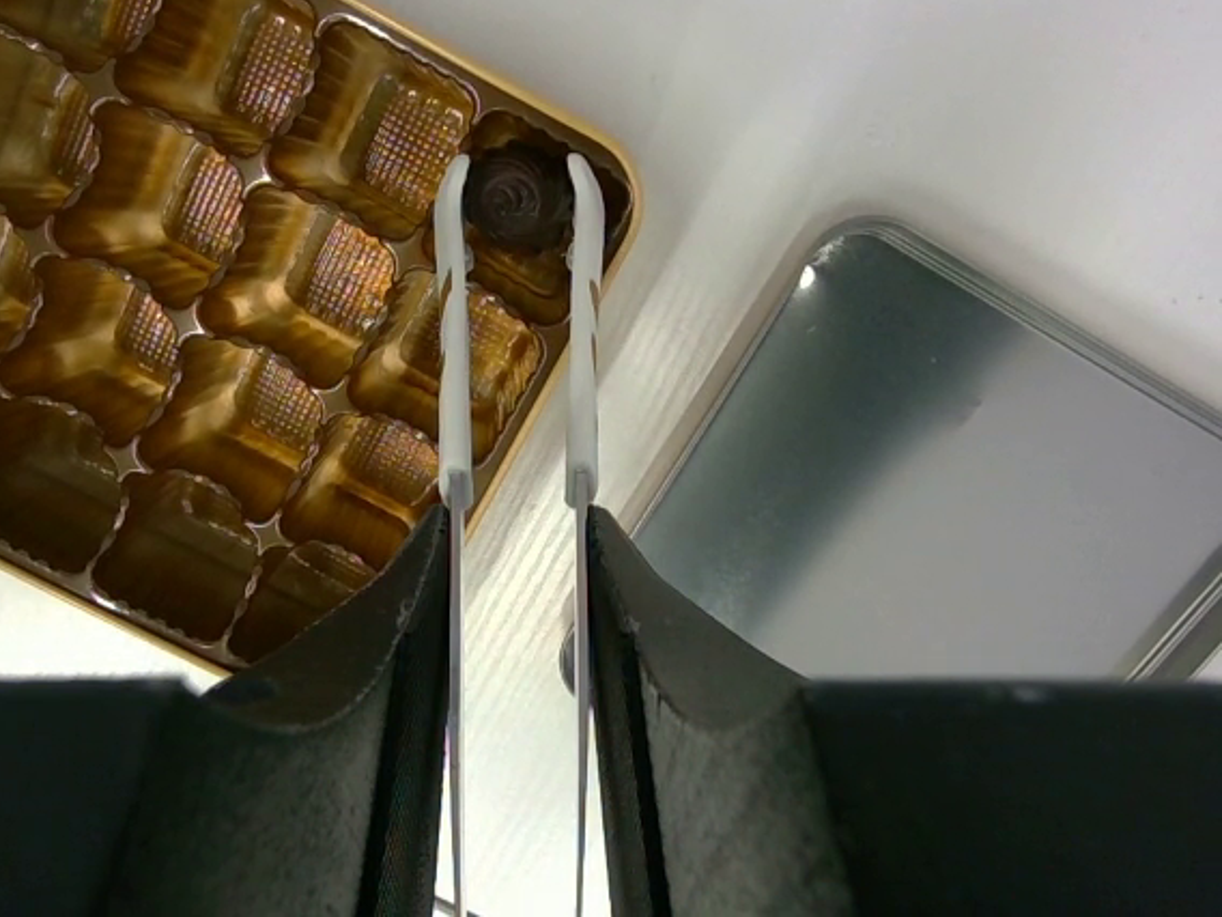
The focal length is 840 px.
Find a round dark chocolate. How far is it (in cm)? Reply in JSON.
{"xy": [517, 196], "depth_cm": 20.5}
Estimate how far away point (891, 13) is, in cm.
24.0
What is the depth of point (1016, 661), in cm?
28.9
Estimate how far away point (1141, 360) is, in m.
0.262
